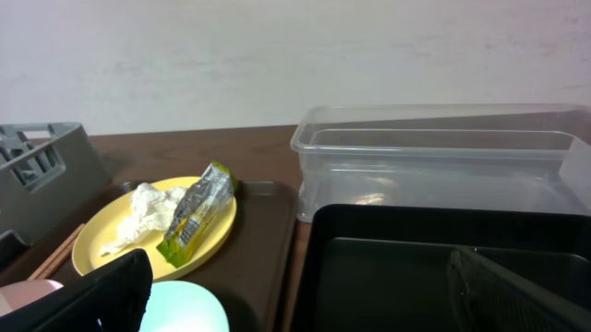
(1) The plate at column 99, row 231 is to the right of the end effector, true? (Y/N)
Solution: N.
(2) The black tray at column 374, row 281 is to the right of the end effector, true? (Y/N)
Solution: Y.
(3) How far forward must the end effector still travel before its fingertips come level with the plate at column 99, row 231? In centimetres, please.
Solution: 22.1 cm.
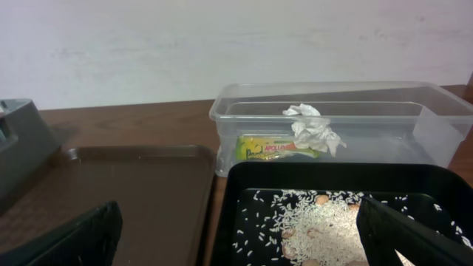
(4) The black tray at column 432, row 185 is to the right of the end effector, true? (Y/N)
Solution: Y.
(5) How far forward must the end effector still travel before its fingertips come level with the black tray at column 432, row 185? In centimetres, please.
Solution: 17.1 cm.
